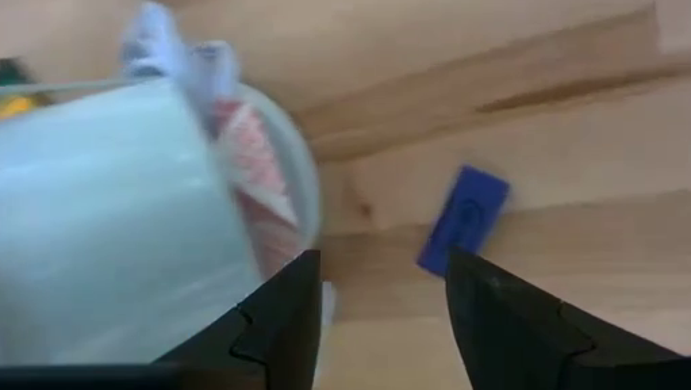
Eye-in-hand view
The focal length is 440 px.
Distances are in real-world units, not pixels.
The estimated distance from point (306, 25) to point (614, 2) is 4.2 inches.
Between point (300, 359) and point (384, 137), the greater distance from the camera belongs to point (384, 137).
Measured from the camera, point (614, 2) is 5.1 inches away.
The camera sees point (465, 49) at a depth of 6.0 inches.
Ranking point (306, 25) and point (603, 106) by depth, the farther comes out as point (306, 25).
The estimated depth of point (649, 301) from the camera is 6.0 inches.
